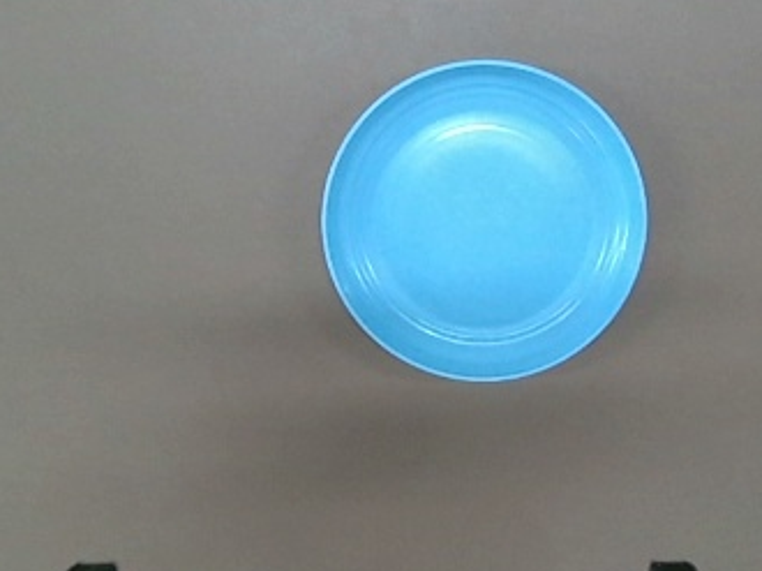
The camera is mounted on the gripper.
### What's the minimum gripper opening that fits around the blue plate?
Around 196 millimetres.

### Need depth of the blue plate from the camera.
Around 563 millimetres.

